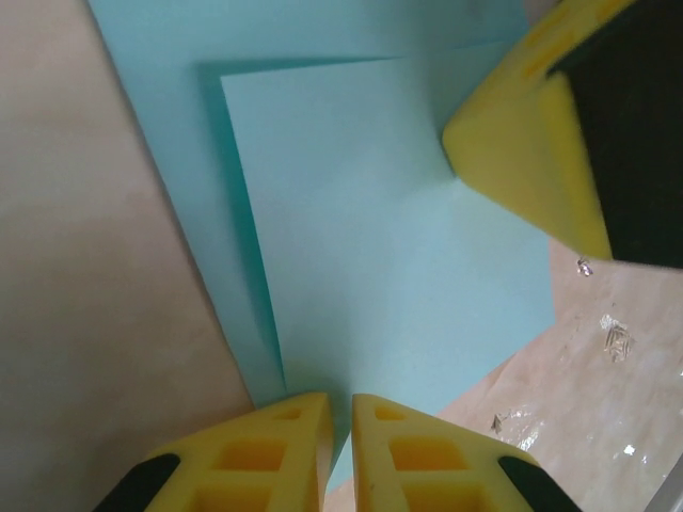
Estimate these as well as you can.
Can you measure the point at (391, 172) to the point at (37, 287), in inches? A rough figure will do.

The distance from the point at (391, 172) to the point at (37, 287) is 3 in.

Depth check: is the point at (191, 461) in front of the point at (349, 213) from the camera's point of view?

Yes.

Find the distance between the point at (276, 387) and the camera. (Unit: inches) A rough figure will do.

From the lens, the point at (276, 387) is about 3 in away.

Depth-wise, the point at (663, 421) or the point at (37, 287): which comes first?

In the depth comparison of the point at (663, 421) and the point at (37, 287), the closer one is the point at (37, 287).

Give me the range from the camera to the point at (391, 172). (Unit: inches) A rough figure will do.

The z-distance from the camera to the point at (391, 172) is 4 in.

